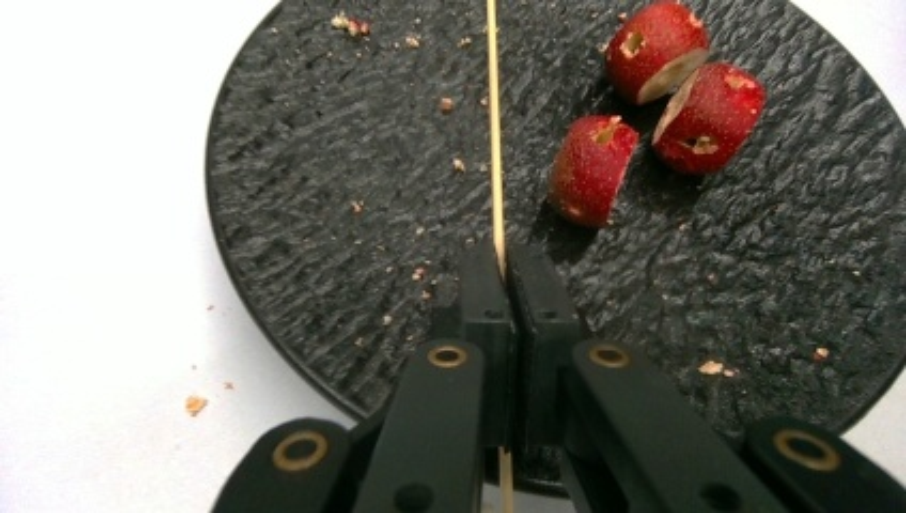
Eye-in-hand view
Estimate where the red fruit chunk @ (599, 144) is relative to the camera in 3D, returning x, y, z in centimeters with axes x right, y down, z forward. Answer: (3.7, -2.8, 11.6)
